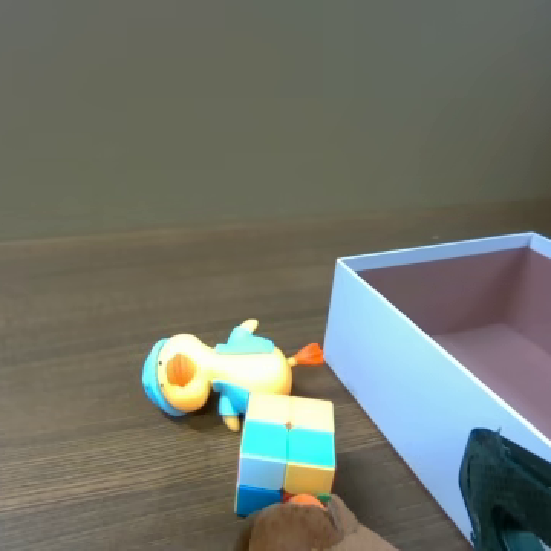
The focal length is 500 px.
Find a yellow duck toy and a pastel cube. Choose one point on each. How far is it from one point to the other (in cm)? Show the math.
Yellow duck toy: pixel (236, 368), depth ≈ 32.7 cm
Pastel cube: pixel (311, 412), depth ≈ 28.4 cm
Offset in the image plane ≈ 4.6 cm
Depth offset = 32.7 − 28.4 = 4.3 cm
Straight-line distance = √(offset in the image plane² + depth offset²) = √(4.6² + 4.3²) = 6.3 cm
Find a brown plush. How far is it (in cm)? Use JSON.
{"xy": [291, 527], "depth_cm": 20.7}
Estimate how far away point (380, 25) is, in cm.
58.1
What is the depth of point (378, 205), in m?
0.702
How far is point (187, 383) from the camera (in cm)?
32.1
